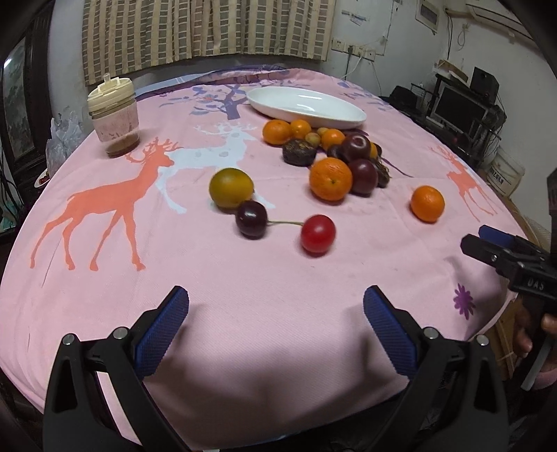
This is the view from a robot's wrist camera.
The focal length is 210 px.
(1) versus the white plate at (289, 104), is the dark cherry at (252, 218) farther or closer in camera depth?
Solution: Closer.
(2) Across the image, toward the small red tomato at (318, 236), which way does the yellow-green round fruit at (230, 187) need to go? Left or right?
Solution: Right.
(3) Judging by the image, which way, down or up, should the yellow-green round fruit at (230, 187) go to reach the white plate at (289, 104)?
Solution: Up.
(4) How far should the dark cherry at (252, 218) move left/right, up/down and forward/back, in the camera's frame, to reach where the yellow-green round fruit at (230, 187) is?
Solution: 20 millimetres left; 28 millimetres up; 13 millimetres forward.
